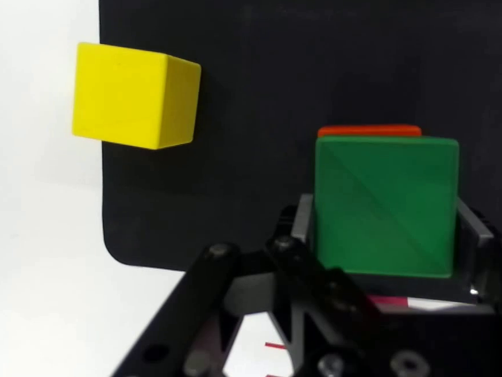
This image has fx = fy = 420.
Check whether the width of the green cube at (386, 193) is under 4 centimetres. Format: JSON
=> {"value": false}
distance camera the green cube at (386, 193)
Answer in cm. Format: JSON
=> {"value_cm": 15.2}
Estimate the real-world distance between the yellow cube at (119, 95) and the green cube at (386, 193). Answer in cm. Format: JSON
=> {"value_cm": 14.9}
